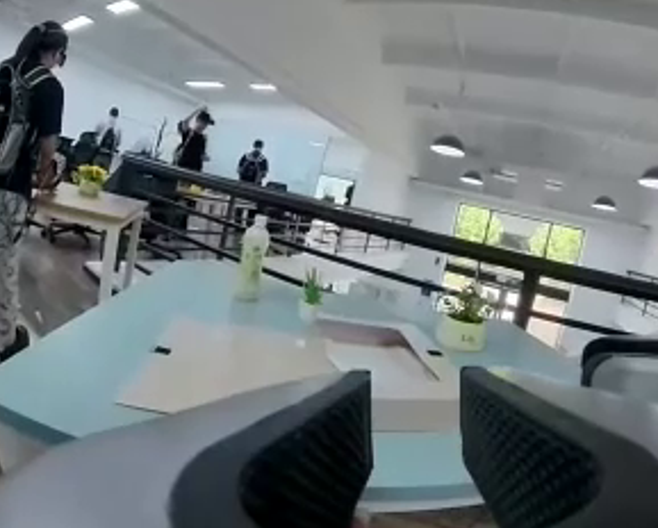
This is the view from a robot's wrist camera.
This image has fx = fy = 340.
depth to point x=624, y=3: 2.05 meters
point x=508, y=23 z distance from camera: 3.30 meters
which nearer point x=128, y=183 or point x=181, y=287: point x=181, y=287
